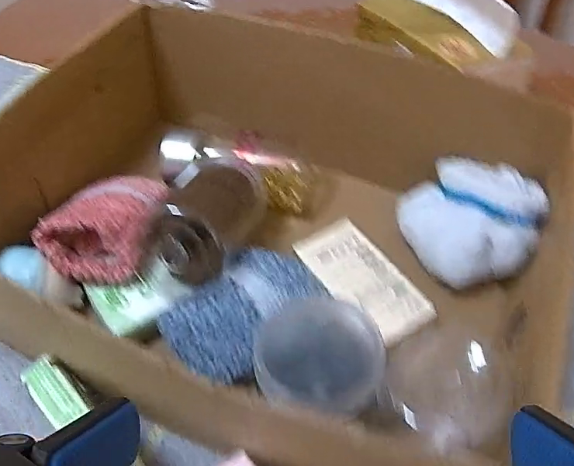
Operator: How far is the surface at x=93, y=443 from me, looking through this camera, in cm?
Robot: 10.1
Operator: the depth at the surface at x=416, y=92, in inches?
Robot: 13.0
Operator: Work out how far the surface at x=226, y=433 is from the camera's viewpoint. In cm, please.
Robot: 22.9
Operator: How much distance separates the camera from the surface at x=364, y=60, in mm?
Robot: 327
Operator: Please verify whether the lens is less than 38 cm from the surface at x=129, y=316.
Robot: Yes.
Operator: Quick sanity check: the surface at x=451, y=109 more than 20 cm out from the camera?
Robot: Yes.
